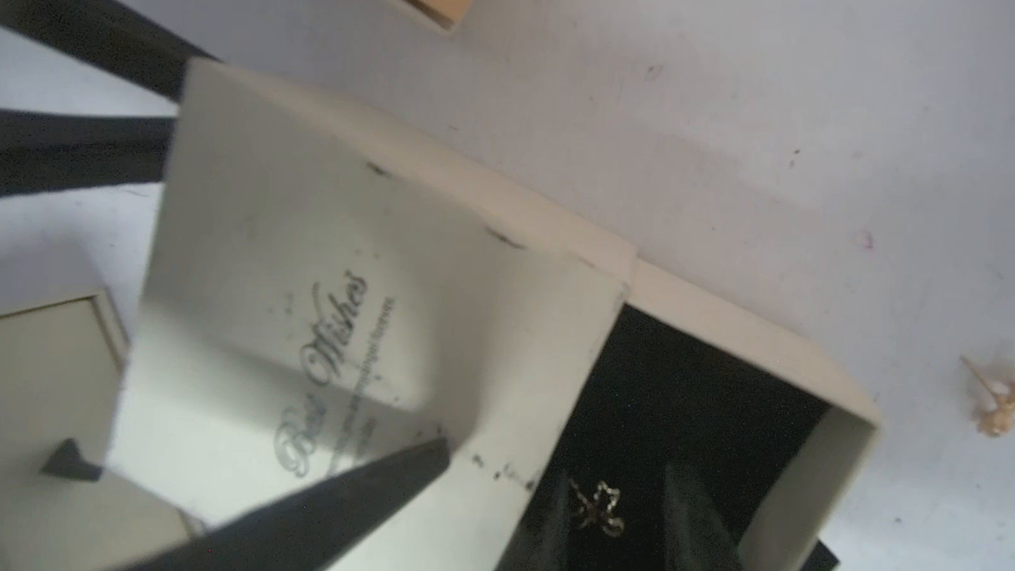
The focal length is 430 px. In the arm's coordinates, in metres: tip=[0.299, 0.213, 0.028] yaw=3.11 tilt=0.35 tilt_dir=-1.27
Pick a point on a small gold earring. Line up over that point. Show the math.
Small gold earring: at (598, 509)
Where the gripper would land: (599, 447)
Error right in the image ≈ 0.000 m
Error up in the image ≈ -0.016 m
Image right, in the arm's axes = (cos(yaw), sin(yaw)) = (cos(3.11), sin(3.11)) = (-1.000, 0.032)
Image up, in the arm's axes = (-sin(yaw), cos(yaw)) = (-0.032, -1.000)
Move = error right × image right + error up × image up = 0.000 × (-1.000, 0.032) + (-0.016) × (-0.032, -1.000) = (0.001, 0.016) m
Goal = tip + move = (0.299, 0.213) + (0.001, 0.016) = (0.300, 0.229) m
Length of the move = √(0.001² + 0.016²) = 0.016 m
Already lined up (within 0.02 m)? 0.016 < 0.02, so yes
